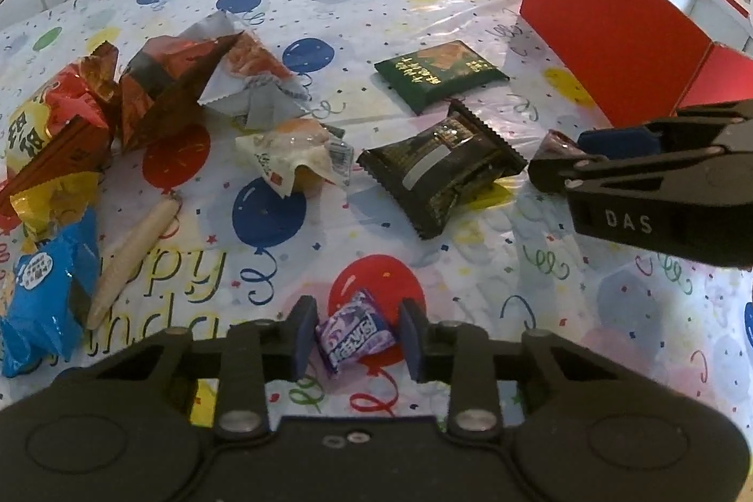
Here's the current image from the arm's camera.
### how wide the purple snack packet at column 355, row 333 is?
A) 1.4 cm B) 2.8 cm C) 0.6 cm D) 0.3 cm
B

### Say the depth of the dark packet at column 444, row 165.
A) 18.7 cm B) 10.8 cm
A

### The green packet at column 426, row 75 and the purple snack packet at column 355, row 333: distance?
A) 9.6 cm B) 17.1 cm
B

